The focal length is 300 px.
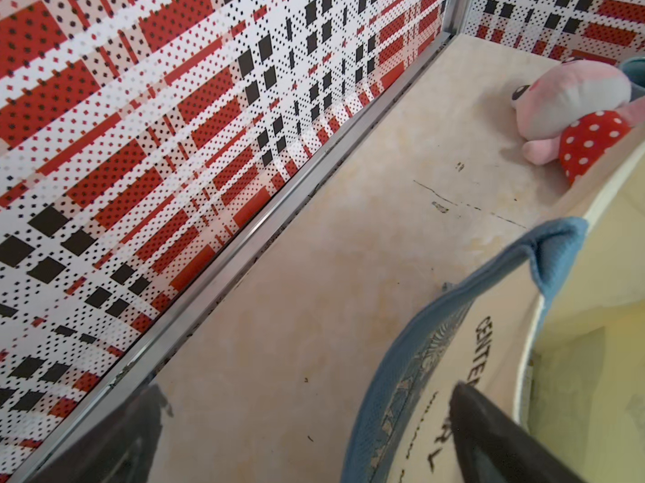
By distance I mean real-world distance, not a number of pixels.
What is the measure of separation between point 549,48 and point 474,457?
0.76m

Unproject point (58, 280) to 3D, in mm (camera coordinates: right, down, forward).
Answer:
(-233, 33, 253)

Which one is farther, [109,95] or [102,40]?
[109,95]

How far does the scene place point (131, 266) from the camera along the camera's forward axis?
0.31 meters

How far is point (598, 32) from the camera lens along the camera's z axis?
1.773ft

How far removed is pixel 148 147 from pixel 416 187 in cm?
33.8

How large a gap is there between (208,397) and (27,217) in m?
0.23

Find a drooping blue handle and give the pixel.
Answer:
(555, 258)

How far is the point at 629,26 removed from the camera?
51.3cm

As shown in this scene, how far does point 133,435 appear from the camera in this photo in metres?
0.08

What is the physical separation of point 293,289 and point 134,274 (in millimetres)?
180

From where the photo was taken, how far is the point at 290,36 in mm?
338

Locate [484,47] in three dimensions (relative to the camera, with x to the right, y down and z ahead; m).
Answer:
(0.306, -0.348, 0.590)

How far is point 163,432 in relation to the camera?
1.029 feet

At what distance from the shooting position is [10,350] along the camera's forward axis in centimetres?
24.9

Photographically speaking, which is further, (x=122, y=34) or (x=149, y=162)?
(x=149, y=162)

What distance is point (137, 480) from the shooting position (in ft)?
0.29

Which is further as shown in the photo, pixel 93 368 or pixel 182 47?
pixel 93 368
